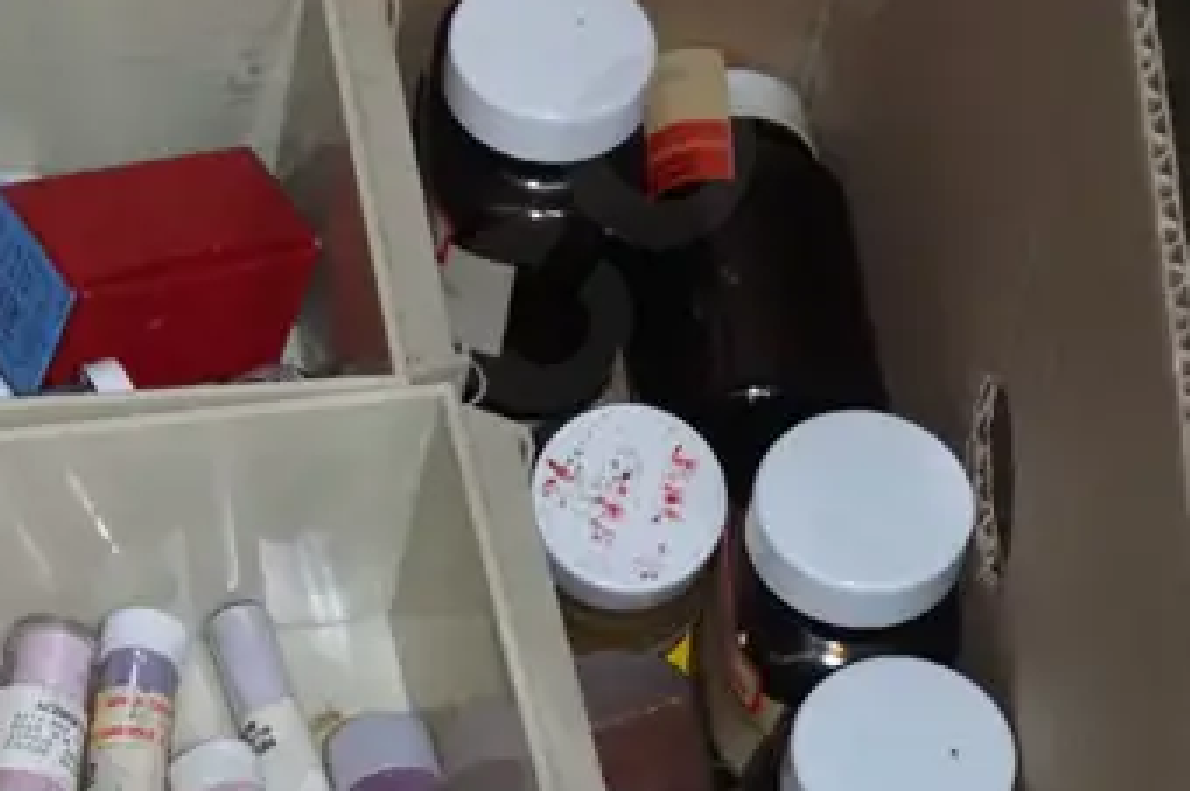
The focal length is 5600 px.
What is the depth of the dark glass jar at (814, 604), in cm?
98.5
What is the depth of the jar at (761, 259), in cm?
110.2
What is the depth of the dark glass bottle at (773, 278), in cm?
102.3
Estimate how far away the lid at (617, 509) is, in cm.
94.8
